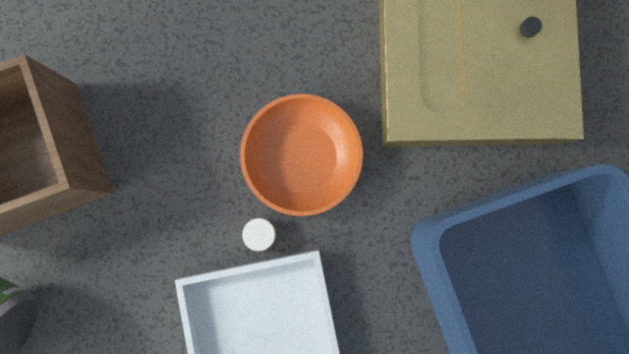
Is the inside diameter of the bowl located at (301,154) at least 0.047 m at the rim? Yep
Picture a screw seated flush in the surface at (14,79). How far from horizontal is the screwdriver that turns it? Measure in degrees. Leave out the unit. 0
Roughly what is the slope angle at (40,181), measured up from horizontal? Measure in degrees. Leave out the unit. 0
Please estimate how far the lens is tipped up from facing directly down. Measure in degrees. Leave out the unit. 5
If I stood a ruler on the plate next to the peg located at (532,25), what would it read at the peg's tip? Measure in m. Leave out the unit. 0.007
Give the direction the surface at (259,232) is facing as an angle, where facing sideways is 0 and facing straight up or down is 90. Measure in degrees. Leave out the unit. 90
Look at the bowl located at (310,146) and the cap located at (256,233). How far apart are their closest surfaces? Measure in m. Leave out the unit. 0.011
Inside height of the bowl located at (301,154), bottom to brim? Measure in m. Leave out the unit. 0.021
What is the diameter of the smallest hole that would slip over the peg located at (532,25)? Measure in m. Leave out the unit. 0.014
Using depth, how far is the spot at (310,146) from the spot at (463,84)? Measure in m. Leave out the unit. 0.128
